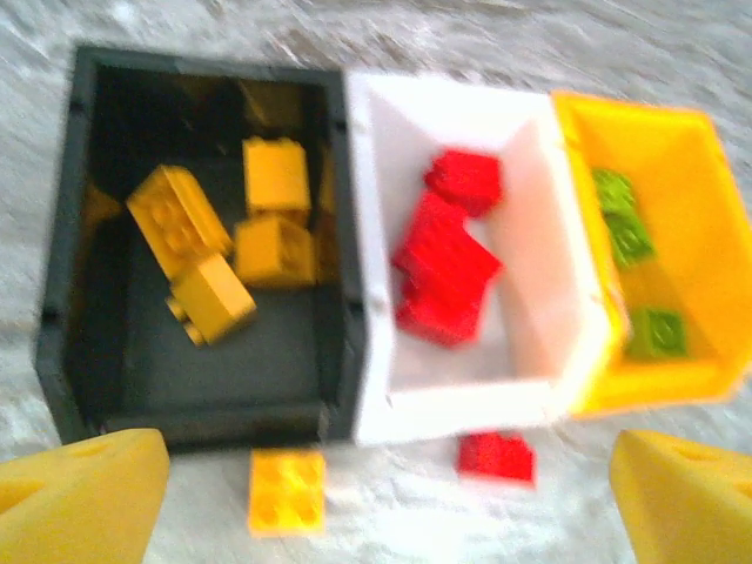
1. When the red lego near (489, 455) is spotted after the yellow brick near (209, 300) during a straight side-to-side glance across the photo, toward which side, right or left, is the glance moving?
right
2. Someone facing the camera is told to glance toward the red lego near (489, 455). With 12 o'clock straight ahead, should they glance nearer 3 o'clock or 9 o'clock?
9 o'clock
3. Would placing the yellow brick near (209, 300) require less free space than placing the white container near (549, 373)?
yes
